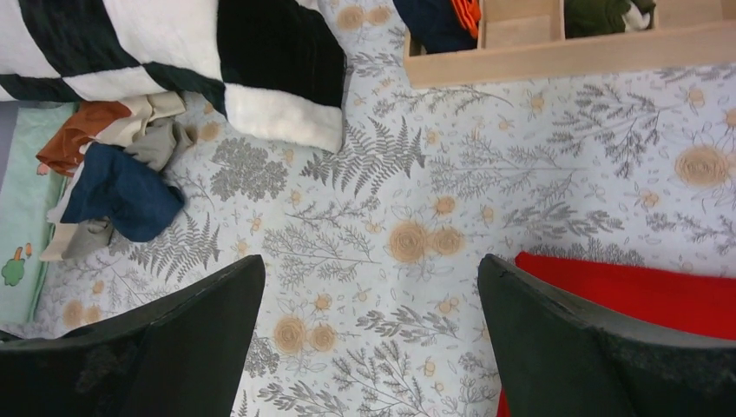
- If I'm looking through this camera, how far away is the spot at (256,380)? Measure in cm. A rough figure will do.
- roughly 43cm
- how far apart the spot at (646,248) and the spot at (586,384)
Measure in cm. A rough figure will do.
- roughly 34cm
- How far do you reckon the spot at (295,23) is from the spot at (530,260)? Measure in cm. A rough figure will do.
- roughly 36cm
- what is distance of the spot at (295,23) to the camera
Measure in cm. A rough figure will do.
- roughly 42cm
- The spot at (13,175) is how far from the camera? Measure in cm. A rough figure will do.
- roughly 63cm
- Next, the distance between the spot at (558,361) and the spot at (256,380). Measure in cm. A rough figure will do.
- roughly 42cm
- The spot at (646,248): more than 20cm from the lens or not? True or false?
- true
- Estimate the distance from the camera to the spot at (586,384). Measure in cm. A rough figure will do.
- roughly 7cm
